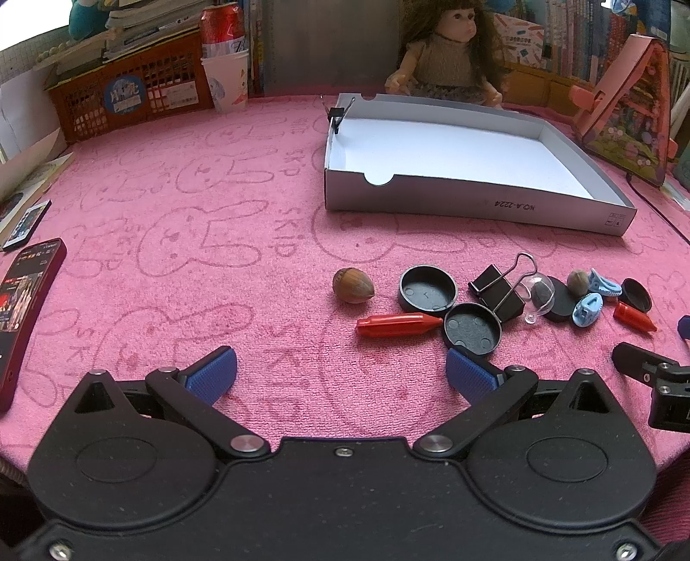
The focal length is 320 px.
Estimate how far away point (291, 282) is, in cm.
19.4
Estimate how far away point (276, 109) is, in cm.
43.4
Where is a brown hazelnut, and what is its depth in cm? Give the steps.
Location: (352, 285)
Edge pixels: (332, 285), (373, 285)
Size in the image = 373 - 332 = 41 px
Physical size ≈ 2.3 cm
Depth = focal length * physical size / size in the image = 320 * 2.3 / 41 = 18.0 cm
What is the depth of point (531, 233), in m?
0.233
